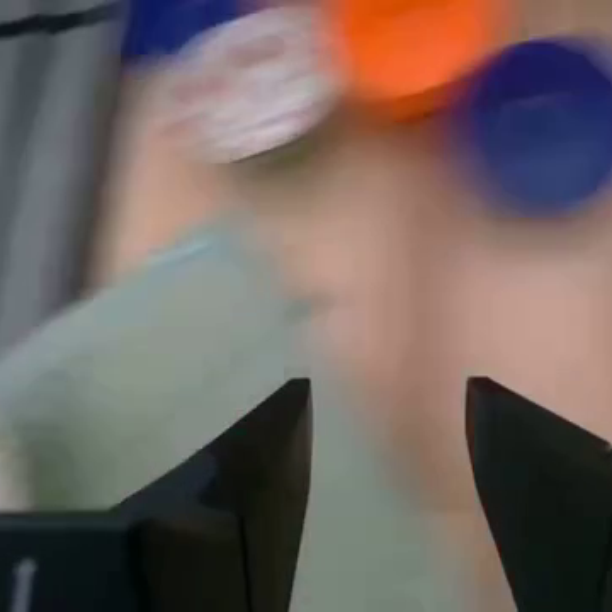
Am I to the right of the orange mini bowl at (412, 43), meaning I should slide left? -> No
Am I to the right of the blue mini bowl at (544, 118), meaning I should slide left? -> No
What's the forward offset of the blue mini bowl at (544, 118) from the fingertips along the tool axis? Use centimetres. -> 30
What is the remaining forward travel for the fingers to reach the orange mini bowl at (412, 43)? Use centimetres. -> 34
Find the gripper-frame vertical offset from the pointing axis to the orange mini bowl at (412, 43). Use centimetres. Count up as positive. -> 10
